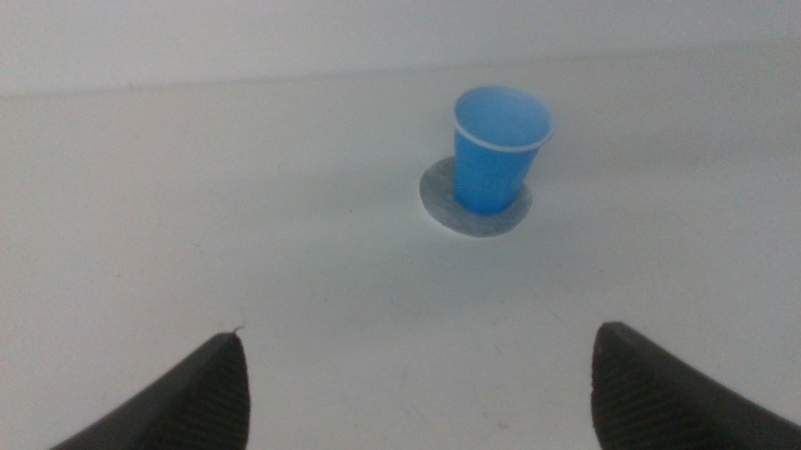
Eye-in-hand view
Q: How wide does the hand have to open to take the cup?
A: 57 mm
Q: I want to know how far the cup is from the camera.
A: 425 mm
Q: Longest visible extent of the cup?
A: 92 mm
